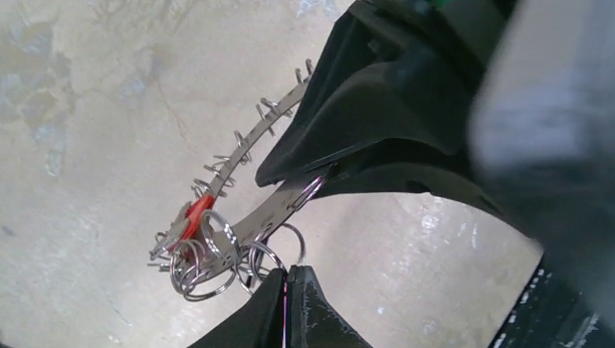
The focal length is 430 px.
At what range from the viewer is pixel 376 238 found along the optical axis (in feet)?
1.145

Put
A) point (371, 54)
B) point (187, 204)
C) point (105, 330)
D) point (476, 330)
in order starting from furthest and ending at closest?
point (476, 330)
point (105, 330)
point (187, 204)
point (371, 54)

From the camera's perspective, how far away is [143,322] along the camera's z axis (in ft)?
1.069

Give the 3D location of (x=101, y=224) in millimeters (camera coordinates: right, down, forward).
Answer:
(-156, 39, 328)

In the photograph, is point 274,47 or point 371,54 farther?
point 274,47

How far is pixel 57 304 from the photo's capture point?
0.321 metres

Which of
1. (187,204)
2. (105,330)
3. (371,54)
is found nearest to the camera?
(371,54)

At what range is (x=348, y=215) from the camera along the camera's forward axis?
13.70 inches

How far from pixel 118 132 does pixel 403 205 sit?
23.2cm

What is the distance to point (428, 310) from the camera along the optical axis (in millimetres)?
349

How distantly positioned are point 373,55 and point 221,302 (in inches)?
9.82

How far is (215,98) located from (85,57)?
10.2cm

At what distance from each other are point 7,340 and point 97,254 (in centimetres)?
9.0

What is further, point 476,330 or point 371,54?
point 476,330

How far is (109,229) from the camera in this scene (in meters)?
0.329

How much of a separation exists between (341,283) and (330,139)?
0.233 m

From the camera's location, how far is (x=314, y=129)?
0.134 m

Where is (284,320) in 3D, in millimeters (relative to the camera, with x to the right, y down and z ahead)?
(-5, 35, 103)

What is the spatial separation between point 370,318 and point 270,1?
0.267 meters

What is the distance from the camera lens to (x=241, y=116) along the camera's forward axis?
345mm

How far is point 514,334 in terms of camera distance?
0.353m

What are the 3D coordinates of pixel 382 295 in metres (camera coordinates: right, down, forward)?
(0.061, 0.099, 0.346)
